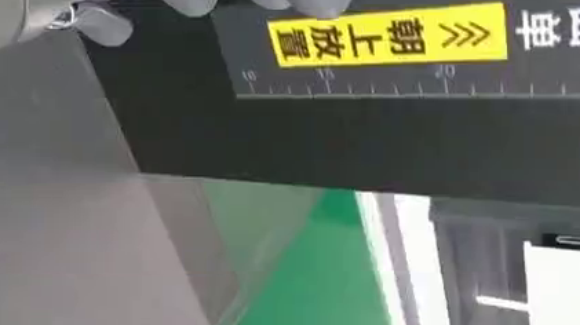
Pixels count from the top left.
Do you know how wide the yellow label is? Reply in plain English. The physical width of the yellow label comes out to 0.8 inches.
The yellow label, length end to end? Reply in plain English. At its longest, the yellow label measures roughly 3.6 inches.
